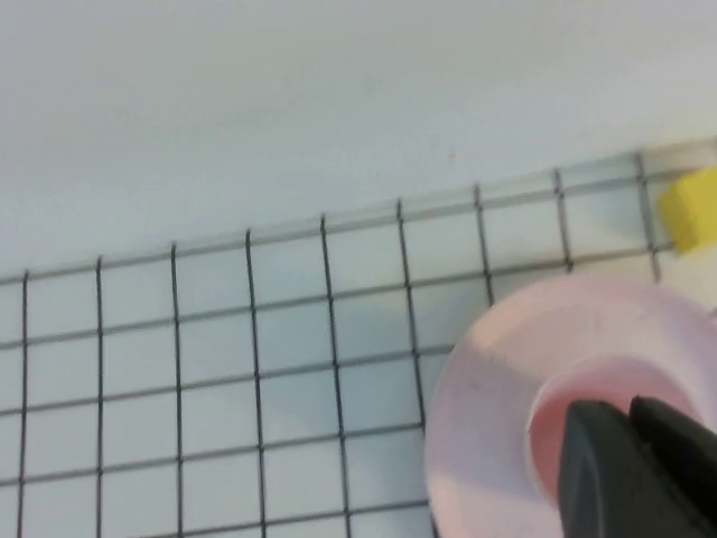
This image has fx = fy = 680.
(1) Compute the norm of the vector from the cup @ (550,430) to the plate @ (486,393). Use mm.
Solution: 43 mm
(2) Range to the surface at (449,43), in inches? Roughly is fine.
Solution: 12 in
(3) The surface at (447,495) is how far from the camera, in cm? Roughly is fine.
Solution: 40 cm
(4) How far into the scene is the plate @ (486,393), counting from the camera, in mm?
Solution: 425 mm
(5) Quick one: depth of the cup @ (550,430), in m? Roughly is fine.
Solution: 0.42 m
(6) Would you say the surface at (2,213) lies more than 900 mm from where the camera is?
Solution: no
